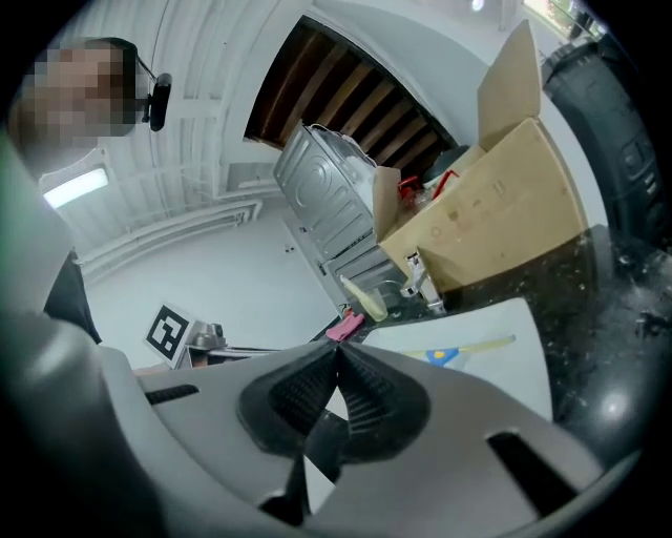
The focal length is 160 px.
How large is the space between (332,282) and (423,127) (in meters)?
2.633

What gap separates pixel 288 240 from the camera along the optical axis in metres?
2.669

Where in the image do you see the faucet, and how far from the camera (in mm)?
(420, 278), 352 mm

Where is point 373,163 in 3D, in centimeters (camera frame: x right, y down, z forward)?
(24.2, -69.4, 95.8)

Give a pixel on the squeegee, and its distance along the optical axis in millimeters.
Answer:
(450, 353), 303 millimeters

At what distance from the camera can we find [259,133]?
4.251 feet

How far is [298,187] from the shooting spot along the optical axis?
0.966 m

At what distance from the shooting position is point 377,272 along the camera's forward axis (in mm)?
849

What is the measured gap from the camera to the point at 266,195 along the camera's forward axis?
2.233 metres

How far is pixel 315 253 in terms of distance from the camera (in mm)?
2902

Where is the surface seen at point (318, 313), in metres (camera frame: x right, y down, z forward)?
(-0.300, 0.766, 2.455)

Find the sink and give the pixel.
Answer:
(520, 357)

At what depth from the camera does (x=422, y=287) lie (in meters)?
0.404

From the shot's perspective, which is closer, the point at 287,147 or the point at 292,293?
the point at 287,147

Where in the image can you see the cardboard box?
[494,209]

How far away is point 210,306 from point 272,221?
1684 mm

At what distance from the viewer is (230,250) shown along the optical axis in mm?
2023

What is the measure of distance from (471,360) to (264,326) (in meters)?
2.163

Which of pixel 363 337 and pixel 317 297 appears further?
pixel 317 297

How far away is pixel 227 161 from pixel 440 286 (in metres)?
2.068

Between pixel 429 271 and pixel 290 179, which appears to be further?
pixel 290 179
